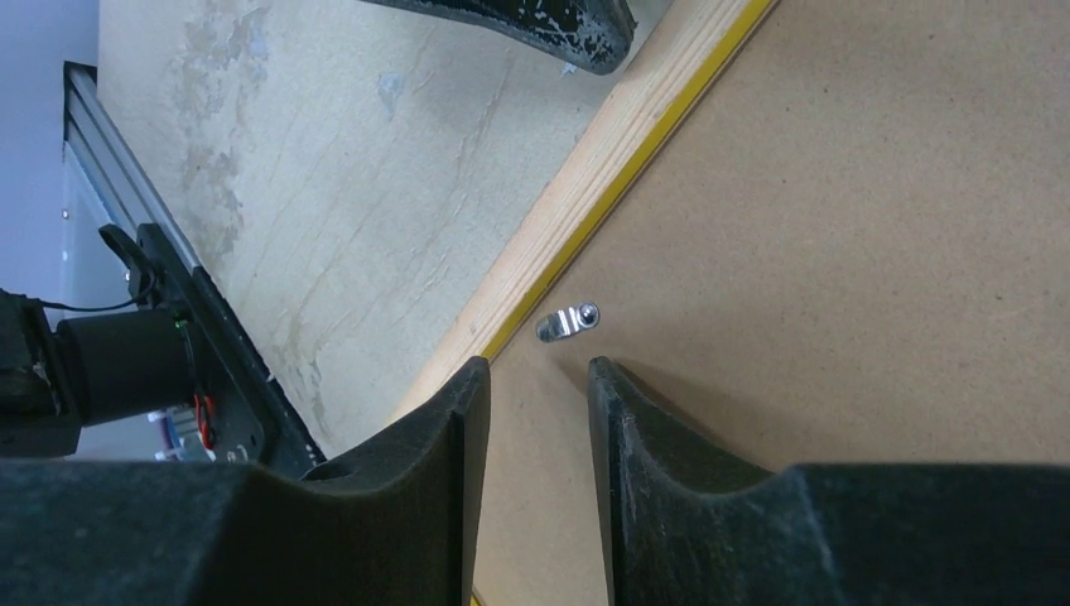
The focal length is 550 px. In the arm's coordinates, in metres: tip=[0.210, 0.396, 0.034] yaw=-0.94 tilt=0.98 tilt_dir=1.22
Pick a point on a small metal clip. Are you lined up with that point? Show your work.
Small metal clip: at (568, 322)
Where the gripper would land, going straight down: (570, 359)
Offset right in the picture ≈ 0.001 m
Offset up in the picture ≈ 0.012 m
Picture right, in the arm's axes = (cos(yaw), sin(yaw)) = (cos(-0.94), sin(-0.94)) = (0.590, -0.808)
Picture up, in the arm's axes = (-sin(yaw), cos(yaw)) = (0.808, 0.590)
Move = offset right * picture right + offset up * picture up = 0.001 * (0.590, -0.808) + 0.012 * (0.808, 0.590) = (0.010, 0.006) m
Goal = tip + move = (0.210, 0.396) + (0.010, 0.006) = (0.220, 0.402) m
Distance to move = sqrt(0.010^2 + 0.006^2) = 0.012 m
Lined up (within 0.02 m)? 0.012 < 0.02, so yes
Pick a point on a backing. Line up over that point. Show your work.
Backing: at (858, 253)
Where the gripper would land, going straight down: (570, 359)
Offset right in the picture ≈ 0.073 m
Offset up in the picture ≈ 0.032 m
Picture right, in the arm's axes = (cos(yaw), sin(yaw)) = (cos(-0.94), sin(-0.94)) = (0.590, -0.808)
Picture up, in the arm's axes = (-sin(yaw), cos(yaw)) = (0.808, 0.590)
Move = offset right * picture right + offset up * picture up = 0.073 * (0.590, -0.808) + 0.032 * (0.808, 0.590) = (0.069, -0.040) m
Goal = tip + move = (0.210, 0.396) + (0.069, -0.040) = (0.279, 0.356) m
Distance to move = sqrt(0.069^2 + (-0.040)^2) = 0.080 m
Already lined up (within 0.02 m)? 0.080 >= 0.02, so no
